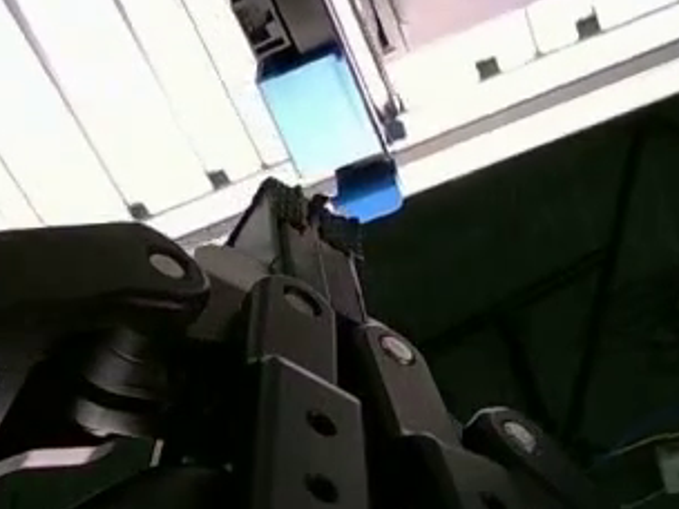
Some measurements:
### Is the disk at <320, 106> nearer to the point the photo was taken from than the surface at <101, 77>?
Yes

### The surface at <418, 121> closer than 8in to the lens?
No

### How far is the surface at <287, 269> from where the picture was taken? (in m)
0.141m

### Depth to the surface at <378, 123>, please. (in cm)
20.8cm

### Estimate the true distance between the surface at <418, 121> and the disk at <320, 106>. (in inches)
7.0in

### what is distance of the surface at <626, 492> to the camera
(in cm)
160.2cm

